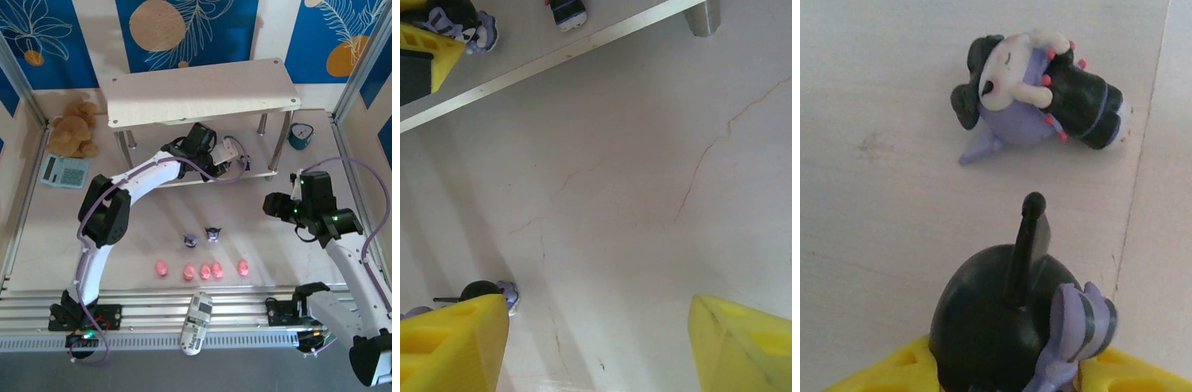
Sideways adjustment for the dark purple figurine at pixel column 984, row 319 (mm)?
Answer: It comes to 5 millimetres left.
